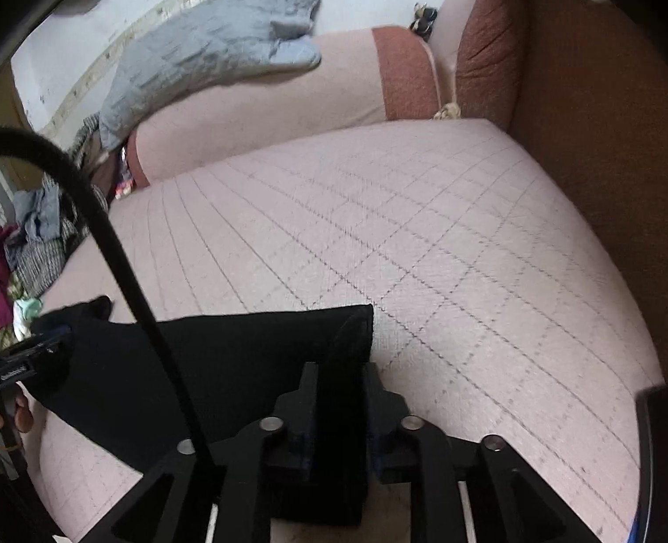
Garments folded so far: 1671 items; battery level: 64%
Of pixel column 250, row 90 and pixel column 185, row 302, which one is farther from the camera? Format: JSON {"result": "pixel column 250, row 90"}
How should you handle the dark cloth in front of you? I should grip it firmly by an edge and lift slowly so it doesn't bunch up or snag.
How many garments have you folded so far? I have folded 1671 items so far.
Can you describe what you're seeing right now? My gripper is at a black garment lying on a pale pink padded surface, with a cushion, a bolster and a pile of clothes further back.
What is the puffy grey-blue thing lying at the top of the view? A pillow or cushion
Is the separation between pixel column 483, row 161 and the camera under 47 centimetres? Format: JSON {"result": true}
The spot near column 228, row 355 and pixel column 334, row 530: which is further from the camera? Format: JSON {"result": "spot near column 228, row 355"}
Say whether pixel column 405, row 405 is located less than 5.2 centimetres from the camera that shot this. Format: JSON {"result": false}
